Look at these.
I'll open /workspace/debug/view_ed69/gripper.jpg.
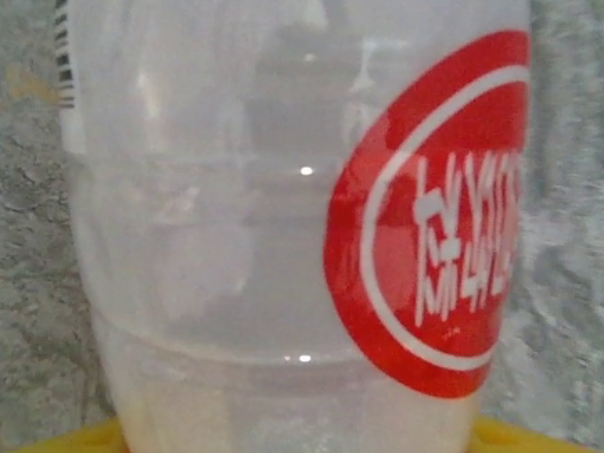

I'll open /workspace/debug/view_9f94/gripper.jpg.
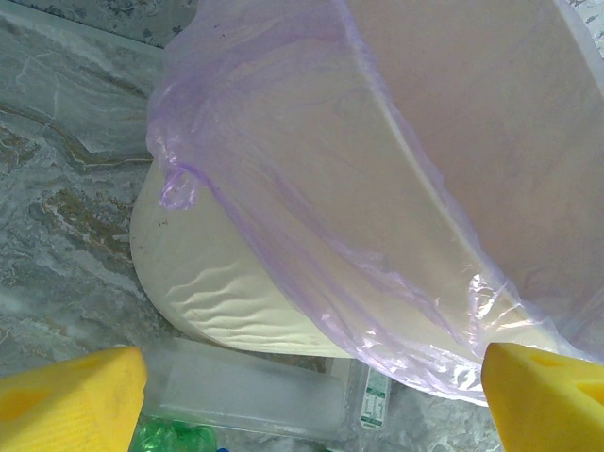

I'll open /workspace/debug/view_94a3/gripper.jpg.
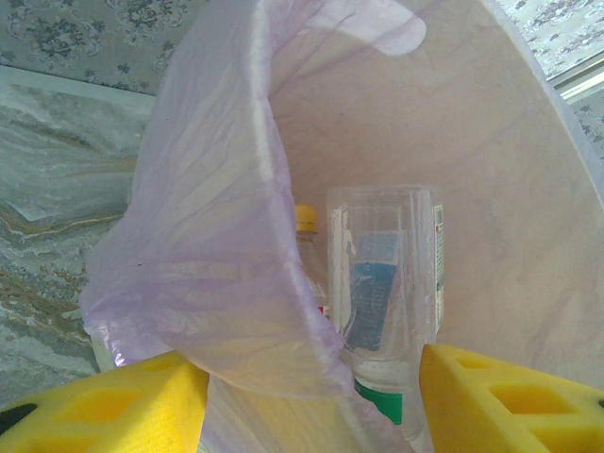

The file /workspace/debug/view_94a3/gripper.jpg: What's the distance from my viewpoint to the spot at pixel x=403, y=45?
About 228 millimeters.
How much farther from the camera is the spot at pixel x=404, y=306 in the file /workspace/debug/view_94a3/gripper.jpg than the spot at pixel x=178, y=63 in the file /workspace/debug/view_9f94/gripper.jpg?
68 millimeters.
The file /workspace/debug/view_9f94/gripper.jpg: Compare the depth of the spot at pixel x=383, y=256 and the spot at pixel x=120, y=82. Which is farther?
The spot at pixel x=120, y=82.
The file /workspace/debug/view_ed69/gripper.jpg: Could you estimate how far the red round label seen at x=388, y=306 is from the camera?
About 58 millimeters.
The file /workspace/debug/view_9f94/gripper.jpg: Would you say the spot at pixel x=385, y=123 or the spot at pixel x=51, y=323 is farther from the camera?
The spot at pixel x=51, y=323.
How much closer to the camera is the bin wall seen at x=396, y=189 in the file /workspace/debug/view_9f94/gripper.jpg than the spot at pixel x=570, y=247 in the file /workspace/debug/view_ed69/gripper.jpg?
58 millimeters.
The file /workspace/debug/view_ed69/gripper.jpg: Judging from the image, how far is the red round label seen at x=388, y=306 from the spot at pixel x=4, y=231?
About 73 millimeters.
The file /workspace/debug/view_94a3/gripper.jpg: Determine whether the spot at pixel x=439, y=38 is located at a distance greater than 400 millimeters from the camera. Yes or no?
No.
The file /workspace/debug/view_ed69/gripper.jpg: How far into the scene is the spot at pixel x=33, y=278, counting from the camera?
About 98 millimeters.
